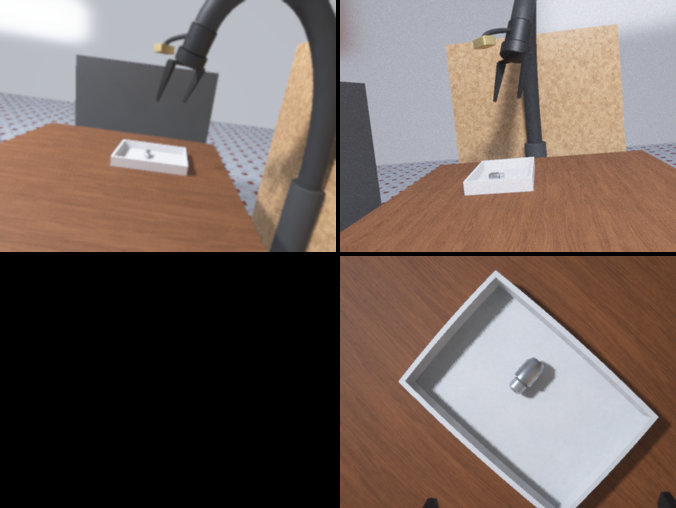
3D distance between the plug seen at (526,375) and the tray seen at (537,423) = 5.7 cm
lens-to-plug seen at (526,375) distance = 31.4 cm
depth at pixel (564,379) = 33.2 cm
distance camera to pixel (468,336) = 34.3 cm
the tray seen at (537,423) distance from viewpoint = 33.4 cm
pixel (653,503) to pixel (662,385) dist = 14.2 cm
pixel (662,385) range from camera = 32.4 cm
